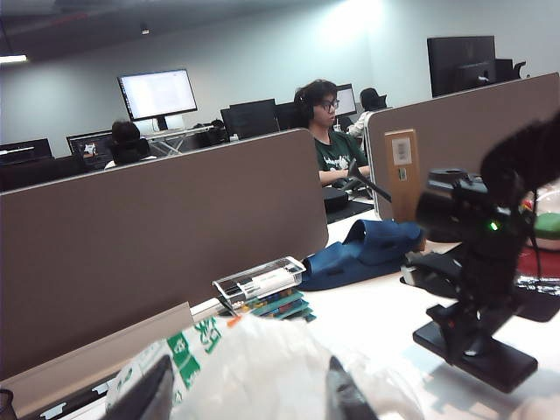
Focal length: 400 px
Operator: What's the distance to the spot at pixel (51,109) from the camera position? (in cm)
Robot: 458.5 cm
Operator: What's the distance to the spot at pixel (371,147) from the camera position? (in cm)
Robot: 109.6 cm
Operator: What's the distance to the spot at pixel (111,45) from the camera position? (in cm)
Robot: 479.1 cm
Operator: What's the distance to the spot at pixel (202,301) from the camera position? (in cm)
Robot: 87.0 cm
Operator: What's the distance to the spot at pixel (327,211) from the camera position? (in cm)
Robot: 142.1 cm
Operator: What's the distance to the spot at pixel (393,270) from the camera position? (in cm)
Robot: 89.1 cm
